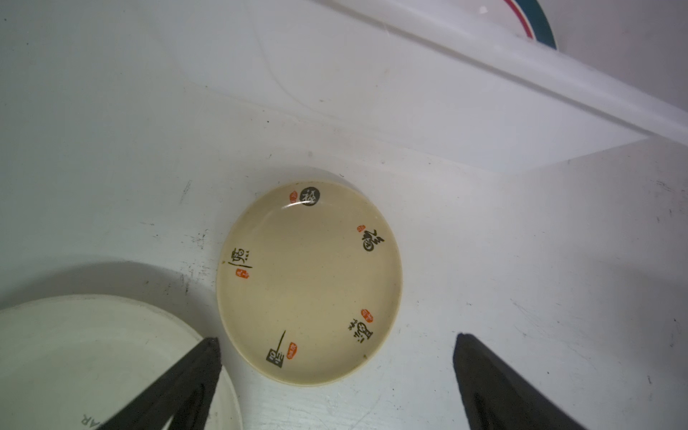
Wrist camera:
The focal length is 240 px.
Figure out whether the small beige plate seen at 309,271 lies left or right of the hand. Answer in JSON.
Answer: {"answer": "left"}
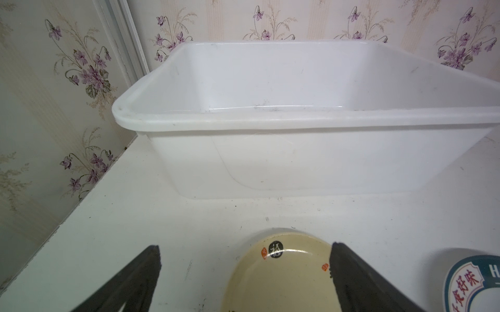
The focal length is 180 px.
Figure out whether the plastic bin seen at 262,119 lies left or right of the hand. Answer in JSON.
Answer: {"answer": "right"}
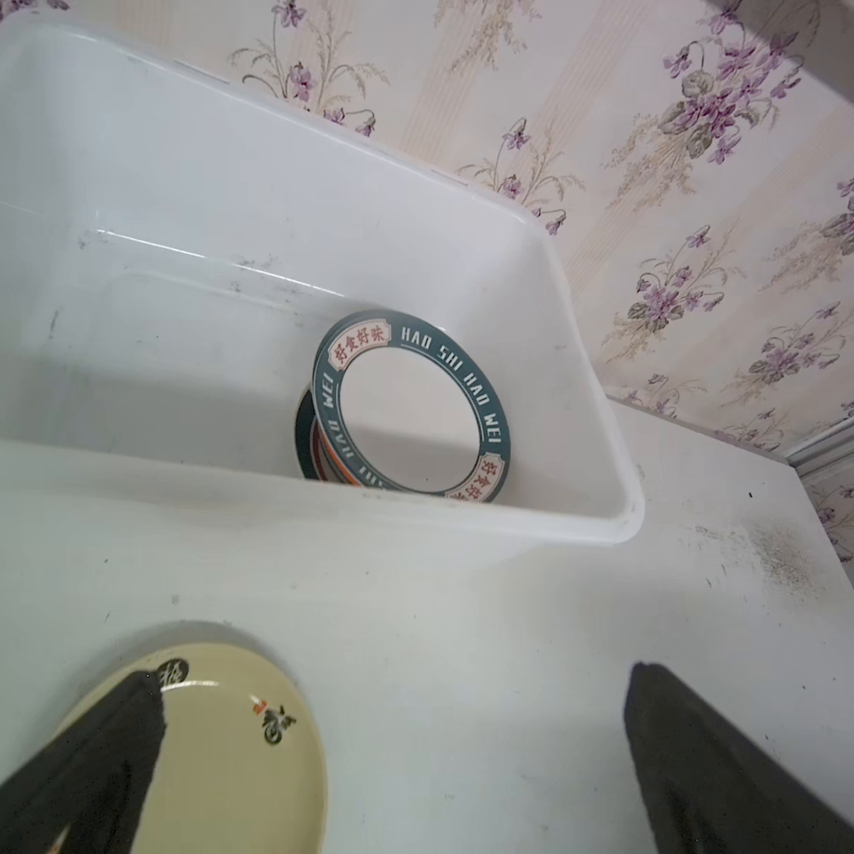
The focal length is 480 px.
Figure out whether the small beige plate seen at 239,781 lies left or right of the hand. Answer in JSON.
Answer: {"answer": "left"}
